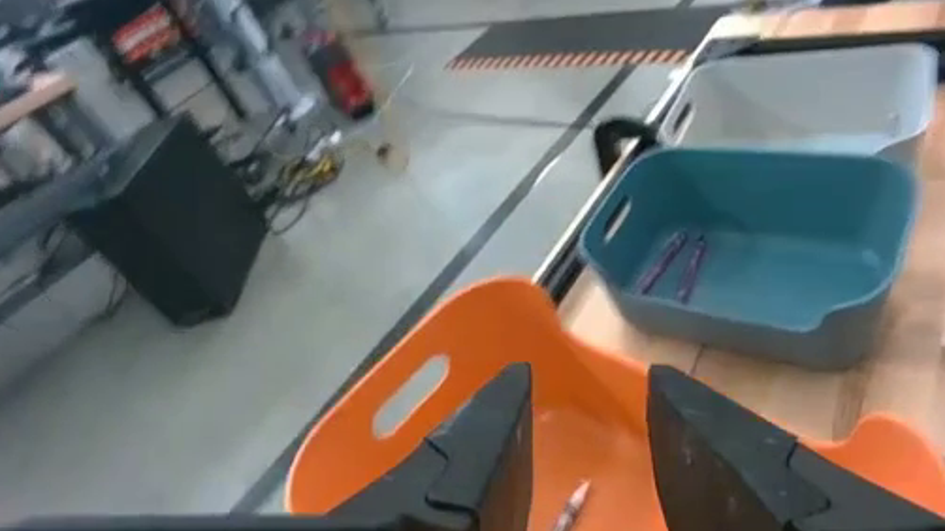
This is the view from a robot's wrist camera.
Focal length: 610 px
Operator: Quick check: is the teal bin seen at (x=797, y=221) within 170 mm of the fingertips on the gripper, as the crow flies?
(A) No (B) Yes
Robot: A
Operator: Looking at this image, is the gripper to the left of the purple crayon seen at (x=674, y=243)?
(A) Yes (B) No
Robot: A
